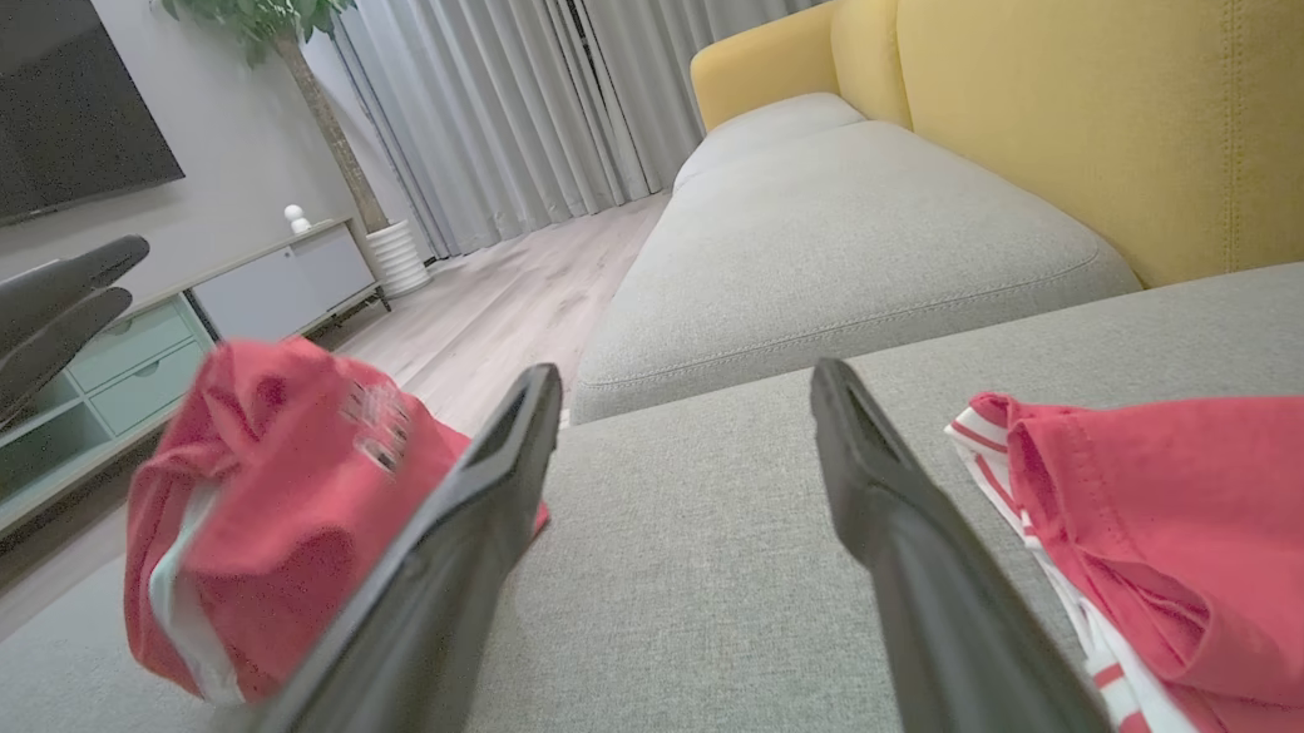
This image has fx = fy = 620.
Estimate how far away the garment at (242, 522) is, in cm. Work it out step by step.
True size ≈ 15.5 cm
Opposite edges: (136, 660), (366, 365)
Size in the image = √((366 − 136)² + (660 − 365)²) = 374 px
Depth = focal length × true size / size in the image = 620 × 15.5 / 374 = 25.7 cm
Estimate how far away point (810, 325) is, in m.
0.574
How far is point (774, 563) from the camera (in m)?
0.259
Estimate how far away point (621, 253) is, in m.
2.562
